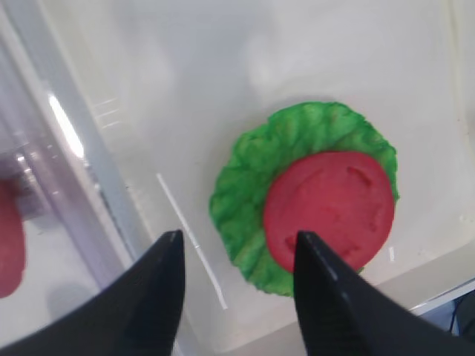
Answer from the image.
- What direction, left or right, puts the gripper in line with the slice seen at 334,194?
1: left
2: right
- 2: right
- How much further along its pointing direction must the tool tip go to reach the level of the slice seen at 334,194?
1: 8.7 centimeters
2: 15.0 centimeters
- 1: 8.7 centimeters
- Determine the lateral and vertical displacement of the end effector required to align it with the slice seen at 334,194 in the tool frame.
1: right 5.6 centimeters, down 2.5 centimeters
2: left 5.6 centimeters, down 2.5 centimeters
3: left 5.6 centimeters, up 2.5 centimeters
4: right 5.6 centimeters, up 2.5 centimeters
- 1: right 5.6 centimeters, down 2.5 centimeters
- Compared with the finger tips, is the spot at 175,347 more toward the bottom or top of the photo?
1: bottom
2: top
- 1: bottom
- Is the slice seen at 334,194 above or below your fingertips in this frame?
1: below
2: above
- 2: above
